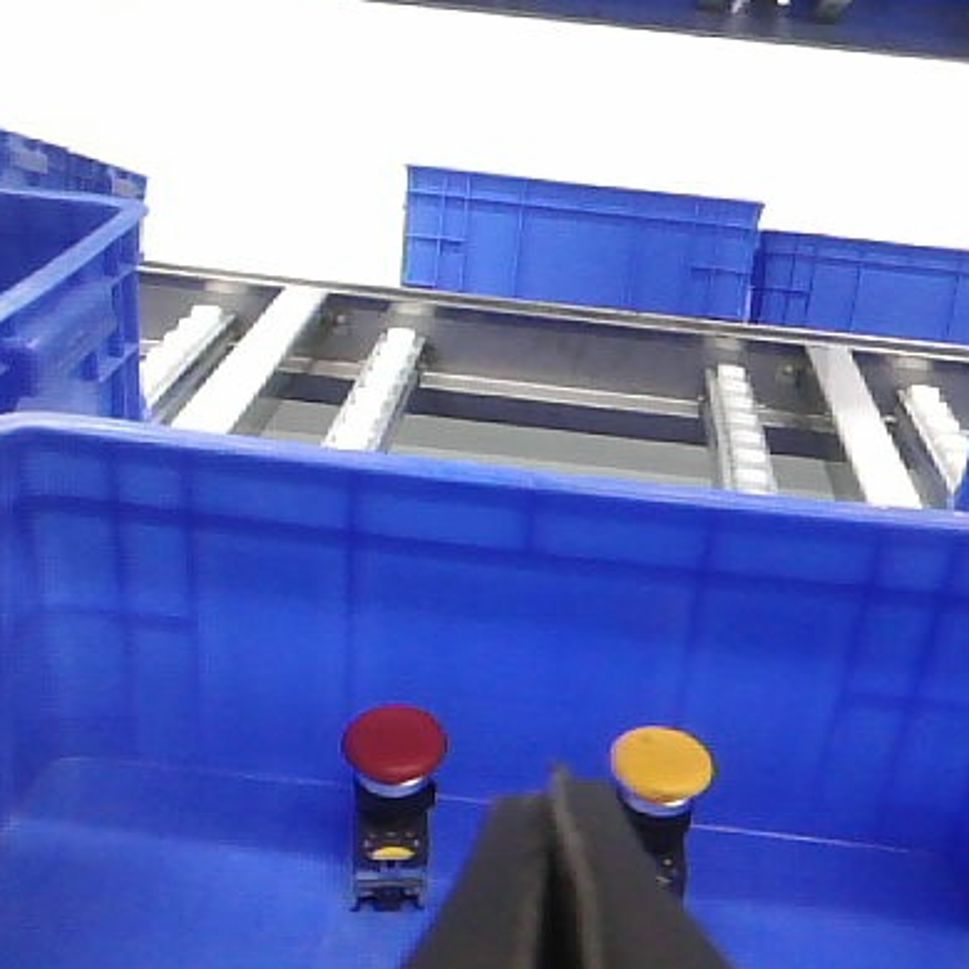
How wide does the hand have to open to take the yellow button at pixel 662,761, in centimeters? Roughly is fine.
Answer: 4 centimeters
